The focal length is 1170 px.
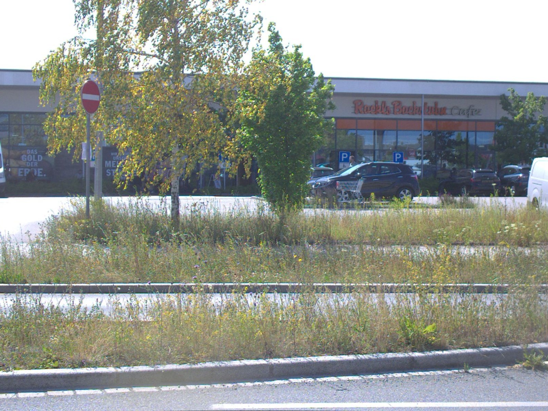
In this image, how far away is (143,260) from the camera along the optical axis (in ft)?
49.3

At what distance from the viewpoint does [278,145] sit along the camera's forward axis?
92.4 ft

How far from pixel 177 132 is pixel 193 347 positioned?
516 inches

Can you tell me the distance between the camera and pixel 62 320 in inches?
337

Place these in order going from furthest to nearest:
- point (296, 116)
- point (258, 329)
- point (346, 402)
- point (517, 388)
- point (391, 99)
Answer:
point (391, 99) → point (296, 116) → point (258, 329) → point (517, 388) → point (346, 402)

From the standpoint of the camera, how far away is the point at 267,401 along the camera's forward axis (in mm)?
7358

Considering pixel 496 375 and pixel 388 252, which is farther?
pixel 388 252

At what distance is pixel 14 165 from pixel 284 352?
1895 inches

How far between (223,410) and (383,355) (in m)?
1.74

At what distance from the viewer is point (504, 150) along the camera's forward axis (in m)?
72.5

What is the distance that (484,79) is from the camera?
67064 mm

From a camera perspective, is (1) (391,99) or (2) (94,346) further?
(1) (391,99)

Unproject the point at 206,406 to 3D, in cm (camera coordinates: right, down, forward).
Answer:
(-41, 120, 708)

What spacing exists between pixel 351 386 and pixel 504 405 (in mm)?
1058

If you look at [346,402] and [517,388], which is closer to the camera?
[346,402]

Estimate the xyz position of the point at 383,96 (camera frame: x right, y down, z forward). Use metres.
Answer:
(6.59, -6.52, 70.72)

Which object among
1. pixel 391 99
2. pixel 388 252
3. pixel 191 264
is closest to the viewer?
pixel 191 264

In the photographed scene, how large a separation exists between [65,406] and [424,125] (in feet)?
214

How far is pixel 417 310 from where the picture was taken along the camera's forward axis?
8.97 m

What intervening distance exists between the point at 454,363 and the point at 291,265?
7.25 m

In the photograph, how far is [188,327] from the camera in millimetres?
8404

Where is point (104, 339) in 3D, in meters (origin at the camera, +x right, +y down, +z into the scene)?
(-1.19, 0.94, 8.26)

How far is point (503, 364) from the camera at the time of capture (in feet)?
27.9
